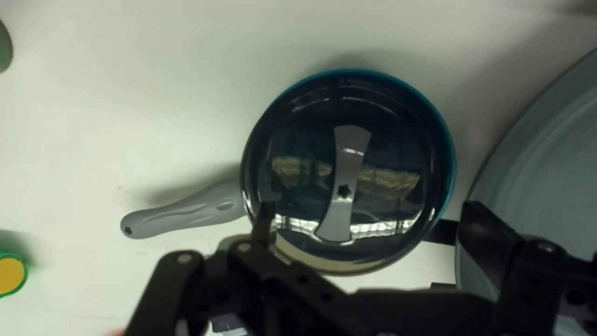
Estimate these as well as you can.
**Say the depth of the teal-blue pan @ (451, 154).**
17.8 cm

**how far away is the spot at pixel (403, 15) from the camera in this shot**
18.4 cm

**What's the depth to the lid @ (347, 177)?**
17.9 cm

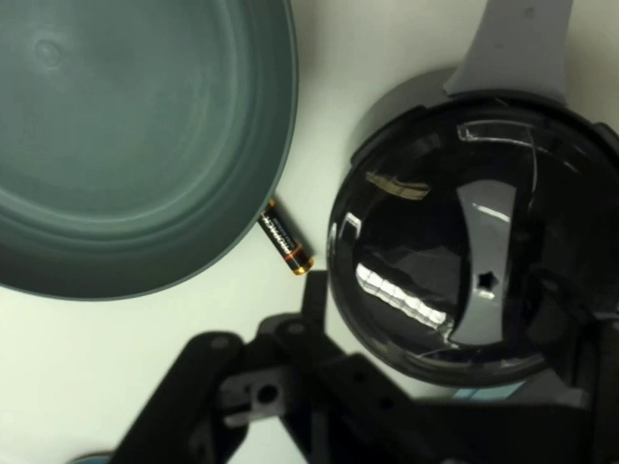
**Say the depth of the lid @ (411, 239).**
16.5 cm

**how far away is the spot at pixel (152, 207) from the camera in this shot**
27.3 cm

**What's the depth to the spot at pixel (147, 357)?**
33.5 cm

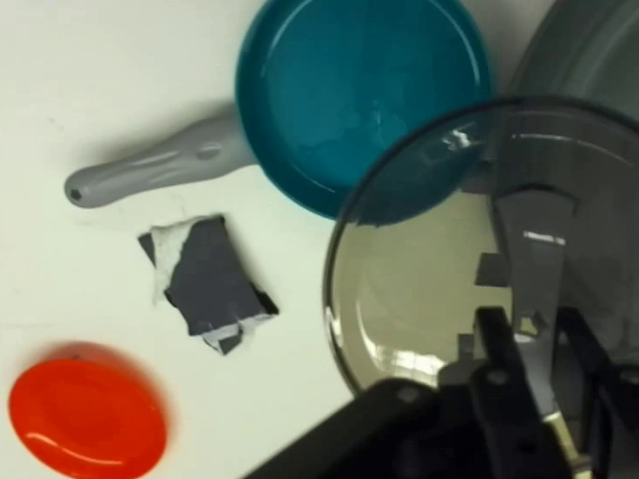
**Say the depth of the lid @ (577, 255).**
16.5 cm

**how far away is the spot at pixel (414, 107) from the camera in this shot**
29.7 cm

**What's the depth to the spot at pixel (26, 404)?**
40.2 cm

